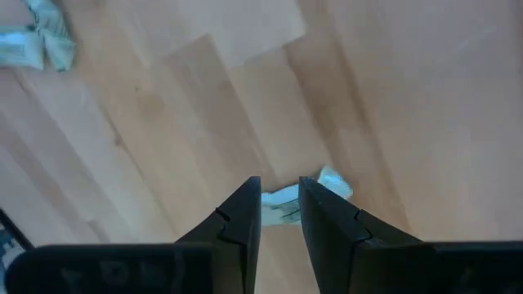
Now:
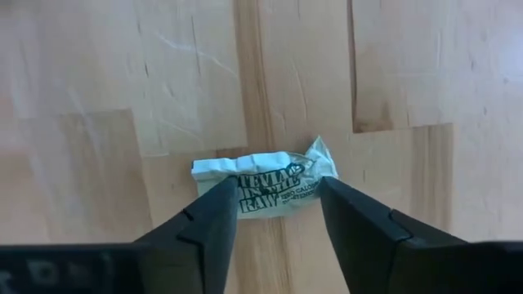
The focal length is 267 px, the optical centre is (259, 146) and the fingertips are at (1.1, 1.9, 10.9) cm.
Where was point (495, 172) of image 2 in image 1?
out of view
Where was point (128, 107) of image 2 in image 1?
[206, 33]
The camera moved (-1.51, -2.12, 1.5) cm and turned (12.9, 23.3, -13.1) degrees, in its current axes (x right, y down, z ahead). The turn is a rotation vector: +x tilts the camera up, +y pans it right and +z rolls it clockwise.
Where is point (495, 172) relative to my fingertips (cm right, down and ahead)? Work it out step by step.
Same point in image 1: out of view, so can't triangulate
Depth by eye ≈ 11.3 cm
Right of the camera = (x − centre x) × depth ÷ focal length = (495 − 259) × 11.3 ÷ 267 = 10.0 cm
Down from the camera = (y − centre y) × depth ÷ focal length = (172 − 146) × 11.3 ÷ 267 = 1.1 cm
From the fingertips = (right, down, depth) − fingertips = (10.0, 1.1, 11.3) − (1.1, 1.9, 10.9) = (8.9, -0.8, 0.4) cm
Between the fingers? no
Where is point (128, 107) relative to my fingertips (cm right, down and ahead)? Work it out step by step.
Same point in image 1: (206, 33)
Lens distortion: small
With the camera's turn undone = (206, 33) rotated by (-12.9, -23.3, 13.1) degrees = (111, 65)
Disparity in y = 65 − 107 = -42 px
Pixels from centre = 65 − 146 = -81 px
Depth = (focal length × move down − pixels from centre × move ahead) ÷ disparity = (267 × (-2.12) − (-81) × 1.5) ÷ (-42) = (-566.04 − (-121.5)) ÷ (-42) = -444.54 ÷ (-42) = 10.6 cm
Right of the camera = (x − centre x) × depth ÷ focal length = (128 − 259) × 10.6 ÷ 267 = -5.2 cm
Down from the camera = (y − centre y) × depth ÷ focal length = (107 − 146) × 10.6 ÷ 267 = -1.5 cm
From the fingertips = (right, down, depth) − fingertips = (-5.2, -1.5, 10.6) − (1.1, 1.9, 10.9) = (-6.3, -3.4, -0.3) cm
Between the fingers? no
